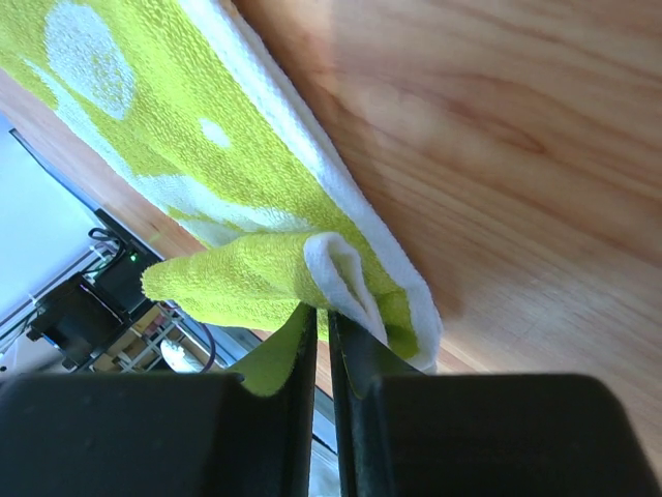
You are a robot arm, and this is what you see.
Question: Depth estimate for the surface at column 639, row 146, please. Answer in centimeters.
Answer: 5.1

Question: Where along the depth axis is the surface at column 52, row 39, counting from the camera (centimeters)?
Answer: 11.4

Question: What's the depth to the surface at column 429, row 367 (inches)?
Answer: 5.0

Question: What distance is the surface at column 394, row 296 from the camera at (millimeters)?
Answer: 115

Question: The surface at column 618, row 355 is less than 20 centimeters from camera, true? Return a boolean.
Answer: True

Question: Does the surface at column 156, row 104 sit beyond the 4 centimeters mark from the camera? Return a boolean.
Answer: True

